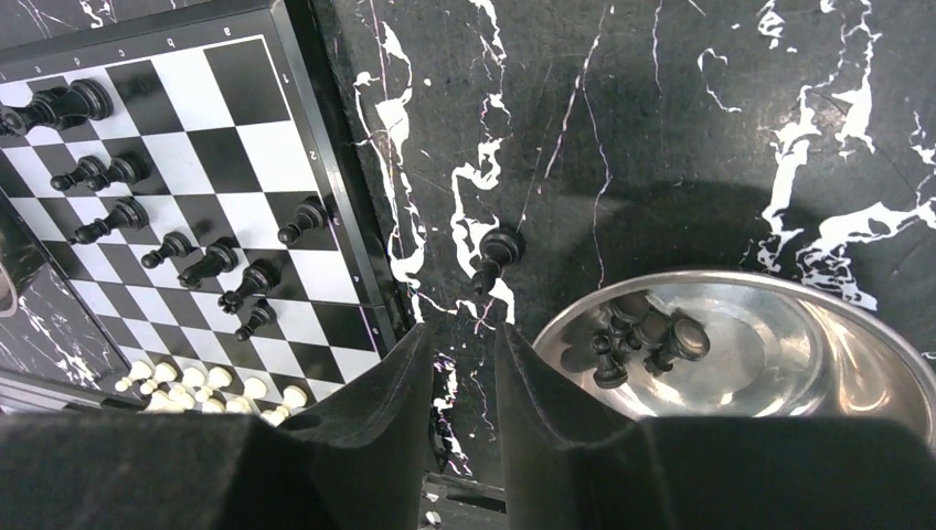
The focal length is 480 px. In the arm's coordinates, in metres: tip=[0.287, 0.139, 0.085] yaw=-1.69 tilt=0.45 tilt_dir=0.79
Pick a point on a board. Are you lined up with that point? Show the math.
Board: pixel (200, 80)
Where the gripper would land: (526, 228)
Offset right in the picture ≈ -0.140 m
Offset up in the picture ≈ 0.055 m
Picture right, in the arm's axes = (cos(yaw), sin(yaw)) = (cos(-1.69), sin(-1.69)) = (-0.119, -0.993)
Picture up, in the arm's axes = (-sin(yaw), cos(yaw)) = (0.993, -0.119)
Move = offset right × picture right + offset up × picture up = -0.140 × (-0.119, -0.993) + 0.055 × (0.993, -0.119) = (0.071, 0.132) m
Target = tip + move = (0.287, 0.139) + (0.071, 0.132) = (0.358, 0.271) m
Distance to move = √(0.071² + 0.132²) = 0.150 m
Lined up (within 0.02 m)? 0.150 ≥ 0.02, so no
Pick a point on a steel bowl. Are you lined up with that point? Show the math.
Steel bowl: pixel (807, 358)
Where the gripper would land: (526, 228)
Offset right in the picture ≈ 0.119 m
Offset up in the picture ≈ -0.036 m
Picture right, in the arm's axes = (cos(yaw), sin(yaw)) = (cos(-1.69), sin(-1.69)) = (-0.119, -0.993)
Picture up, in the arm's axes = (-sin(yaw), cos(yaw)) = (0.993, -0.119)
Move = offset right × picture right + offset up × picture up = 0.119 × (-0.119, -0.993) + (-0.036) × (0.993, -0.119) = (-0.050, -0.114) m
Target = tip + move = (0.287, 0.139) + (-0.050, -0.114) = (0.237, 0.025) m
Distance to move = √((-0.050)² + (-0.114)²) = 0.124 m
Lined up (within 0.02 m)? 0.124 ≥ 0.02, so no
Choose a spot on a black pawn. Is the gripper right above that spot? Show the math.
Black pawn: pixel (177, 247)
Where the gripper would land: (526, 228)
Offset right in the picture ≈ -0.188 m
Offset up in the picture ≈ -0.036 m
Picture right, in the arm's axes = (cos(yaw), sin(yaw)) = (cos(-1.69), sin(-1.69)) = (-0.119, -0.993)
Picture up, in the arm's axes = (-sin(yaw), cos(yaw)) = (0.993, -0.119)
Move = offset right × picture right + offset up × picture up = -0.188 × (-0.119, -0.993) + (-0.036) × (0.993, -0.119) = (-0.013, 0.191) m
Target = tip + move = (0.287, 0.139) + (-0.013, 0.191) = (0.274, 0.330) m
Distance to move = √((-0.013)² + 0.191²) = 0.191 m
Lined up (within 0.02 m)? 0.191 ≥ 0.02, so no
